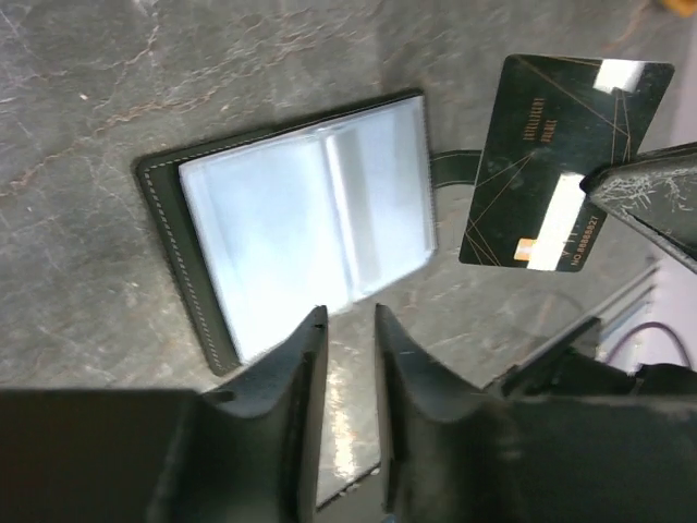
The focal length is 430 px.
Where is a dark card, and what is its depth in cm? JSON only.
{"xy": [570, 117], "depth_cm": 14.2}
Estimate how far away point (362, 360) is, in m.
0.268
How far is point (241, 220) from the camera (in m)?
0.183
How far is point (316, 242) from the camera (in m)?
0.210
